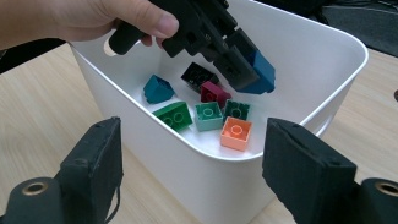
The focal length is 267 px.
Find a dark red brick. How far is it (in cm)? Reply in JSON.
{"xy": [216, 92], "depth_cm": 35.7}
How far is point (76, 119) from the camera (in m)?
0.406
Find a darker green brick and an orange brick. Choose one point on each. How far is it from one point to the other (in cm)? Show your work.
Darker green brick: at (174, 115), depth: about 34.2 cm
Orange brick: at (235, 135), depth: about 32.6 cm
Offset across the image: about 7.8 cm
Depth offset = 34.2 - 32.6 = 1.6 cm
Total distance = sqrt(offset across the image^2 + depth offset^2) = sqrt(7.8^2 + 1.6^2) = 8.0 cm
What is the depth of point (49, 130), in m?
0.396
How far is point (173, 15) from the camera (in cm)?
20.8
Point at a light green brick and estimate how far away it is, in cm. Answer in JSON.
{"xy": [207, 118], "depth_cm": 34.4}
